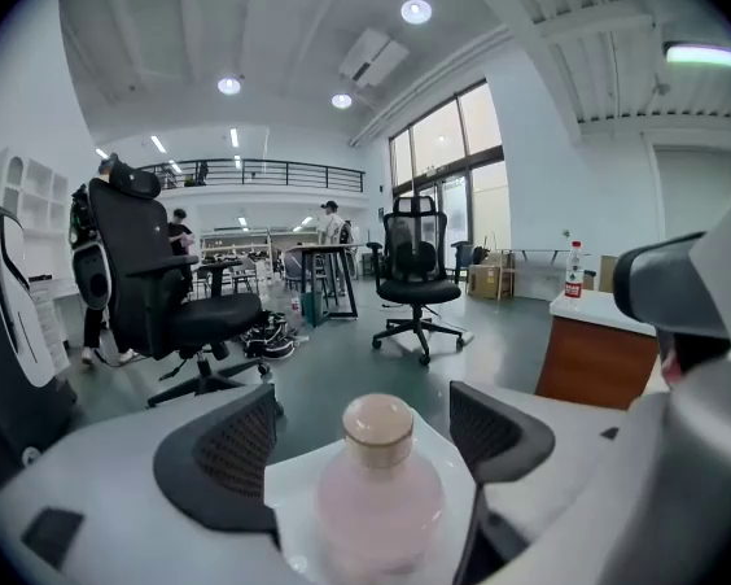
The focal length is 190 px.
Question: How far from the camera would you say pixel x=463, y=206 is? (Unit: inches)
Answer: 158.9

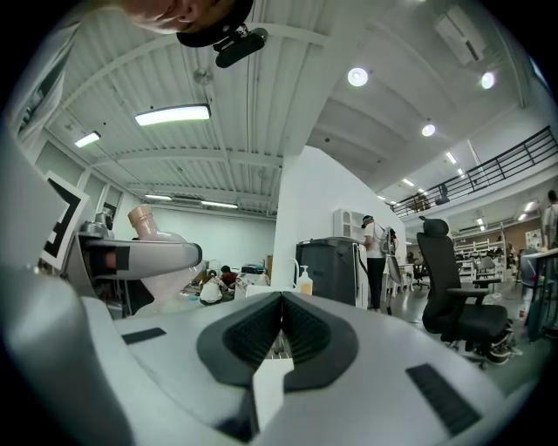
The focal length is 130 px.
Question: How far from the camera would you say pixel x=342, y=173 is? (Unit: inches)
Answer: 124.6

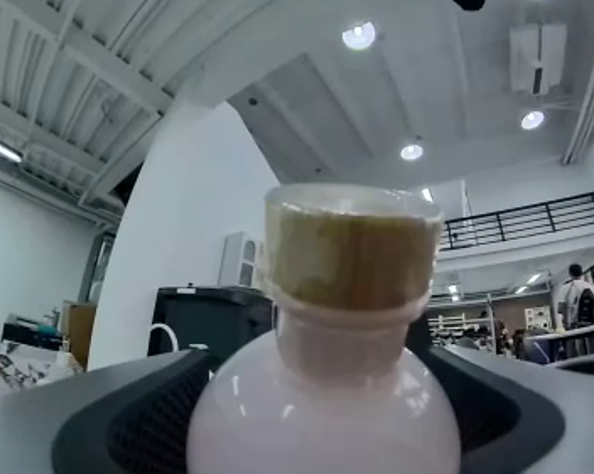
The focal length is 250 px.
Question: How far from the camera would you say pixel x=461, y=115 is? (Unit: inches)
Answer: 206.2

